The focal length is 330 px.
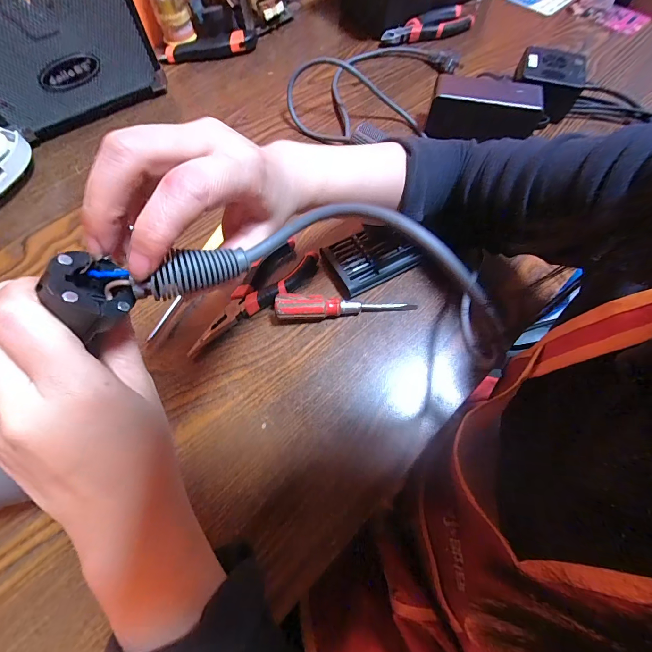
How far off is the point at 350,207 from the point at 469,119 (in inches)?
14.19

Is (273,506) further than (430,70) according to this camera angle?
No

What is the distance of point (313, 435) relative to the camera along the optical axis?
11.44 inches

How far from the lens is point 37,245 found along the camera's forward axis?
14.64 inches

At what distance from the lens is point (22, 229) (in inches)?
14.99

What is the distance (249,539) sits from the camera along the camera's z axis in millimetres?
253

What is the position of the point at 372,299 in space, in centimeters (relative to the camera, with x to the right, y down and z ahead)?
(4.9, -2.8, 34.9)

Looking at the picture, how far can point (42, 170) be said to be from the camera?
415mm

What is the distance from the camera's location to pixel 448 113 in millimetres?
410

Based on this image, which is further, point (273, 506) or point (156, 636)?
point (273, 506)

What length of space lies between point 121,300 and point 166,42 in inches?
23.81

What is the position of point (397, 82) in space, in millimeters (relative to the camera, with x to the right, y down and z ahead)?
(104, -355, 483)

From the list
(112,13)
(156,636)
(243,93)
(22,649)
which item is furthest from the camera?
(243,93)

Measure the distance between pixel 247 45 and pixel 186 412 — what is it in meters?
0.550

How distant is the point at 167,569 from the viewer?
15.3 centimetres

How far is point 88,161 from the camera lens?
1.363 feet

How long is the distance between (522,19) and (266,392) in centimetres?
68.6

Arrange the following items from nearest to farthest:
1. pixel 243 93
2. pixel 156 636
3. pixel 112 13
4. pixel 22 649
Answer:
pixel 156 636, pixel 22 649, pixel 112 13, pixel 243 93

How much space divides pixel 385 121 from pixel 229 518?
0.491 meters

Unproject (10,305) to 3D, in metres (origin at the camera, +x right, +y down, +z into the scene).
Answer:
(-0.111, -0.007, 0.117)

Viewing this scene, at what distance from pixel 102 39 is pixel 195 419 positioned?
18.16 inches

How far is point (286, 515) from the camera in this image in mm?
263

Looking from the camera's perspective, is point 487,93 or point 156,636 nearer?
point 156,636
